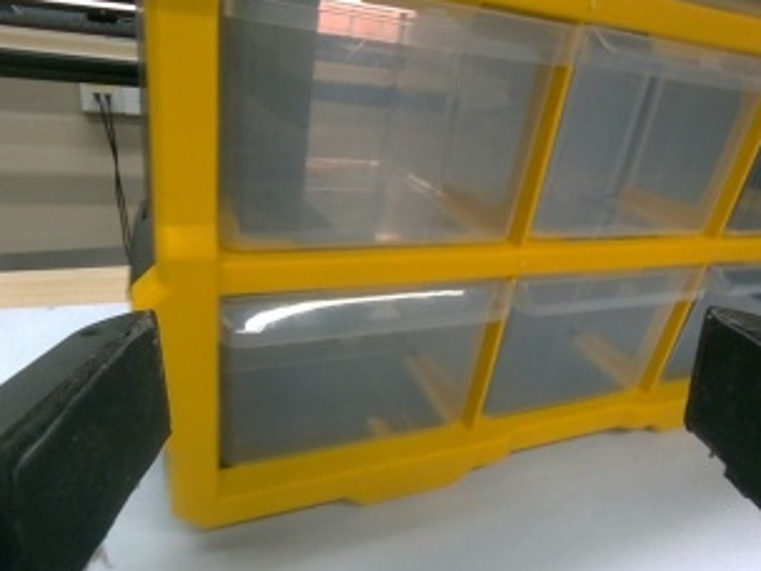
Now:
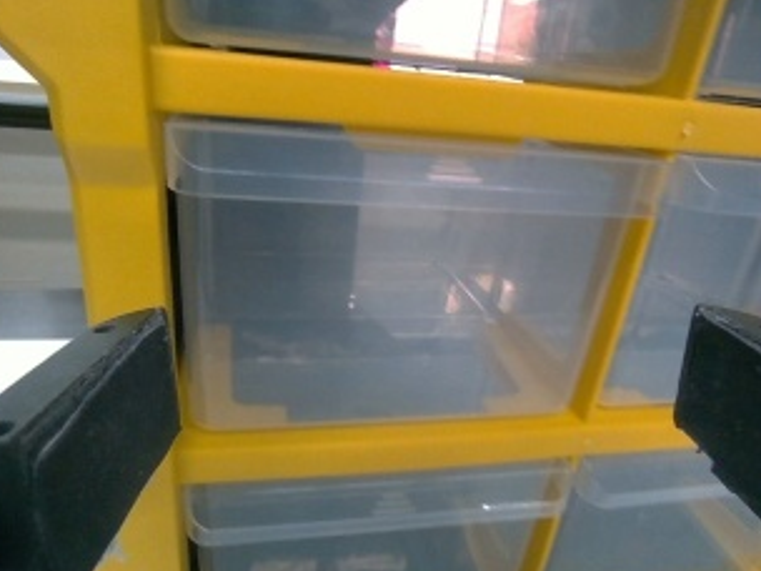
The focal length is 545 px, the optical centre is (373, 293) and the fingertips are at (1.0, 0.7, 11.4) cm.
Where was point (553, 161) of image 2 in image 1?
[502, 19]
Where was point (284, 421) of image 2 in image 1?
[295, 244]
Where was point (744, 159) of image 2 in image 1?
[629, 31]
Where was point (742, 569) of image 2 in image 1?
[624, 386]
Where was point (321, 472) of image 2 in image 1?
[327, 283]
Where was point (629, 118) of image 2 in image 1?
out of view
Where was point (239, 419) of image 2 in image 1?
[263, 242]
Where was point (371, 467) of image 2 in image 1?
[364, 279]
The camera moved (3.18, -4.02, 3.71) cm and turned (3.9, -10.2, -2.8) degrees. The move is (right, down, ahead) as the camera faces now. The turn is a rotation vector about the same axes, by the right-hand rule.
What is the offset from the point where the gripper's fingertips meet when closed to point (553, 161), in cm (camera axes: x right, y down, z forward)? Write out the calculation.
Match in image 1: (502, 19)
Lens distortion: small
Corrected for the turn = (502, 19) rotated by (-3.9, 10.2, 2.8) degrees = (617, 58)
Shift in y = 58 − 161 = -103 px
Pixels from centre = 58 − 293 = -235 px
Depth = (focal length × move down − pixels from centre × move ahead) / shift = (545 × (-4.02) − (-235) × 3.71) / (-103) = (-2190.9 − (-871.85)) / (-103) = -1319.05 / (-103) = 12.8 cm
Right of the camera = (x − centre x) × depth / focal length = (553 − 373) × 12.8 / 545 = 4.2 cm
Down from the camera = (y − centre y) × depth / focal length = (161 − 293) × 12.8 / 545 = -3.1 cm
Offset = (right, down, depth) − fingertips = (4.2, -3.1, 12.8) − (1.0, 0.7, 11.4) = (3.2, -3.8, 1.4) cm
Is that point where the fingertips would close? no
